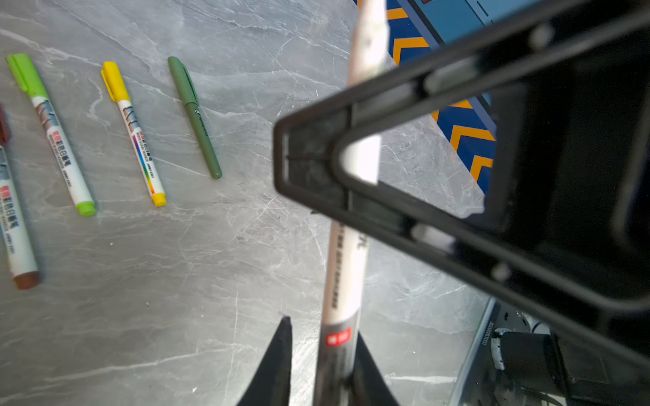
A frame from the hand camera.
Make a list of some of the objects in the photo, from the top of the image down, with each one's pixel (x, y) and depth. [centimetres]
- dark green pen: [180, 75]; 24.6 cm
- yellow marker: [114, 82]; 21.1 cm

